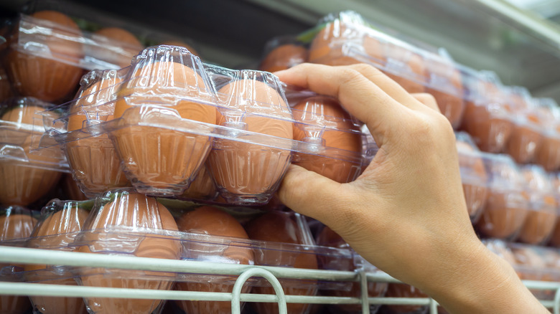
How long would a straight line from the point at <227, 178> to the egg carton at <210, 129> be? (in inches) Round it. 1
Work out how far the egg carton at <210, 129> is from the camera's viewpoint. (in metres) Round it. 0.31
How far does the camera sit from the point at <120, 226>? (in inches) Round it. 12
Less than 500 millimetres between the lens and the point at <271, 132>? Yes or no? yes
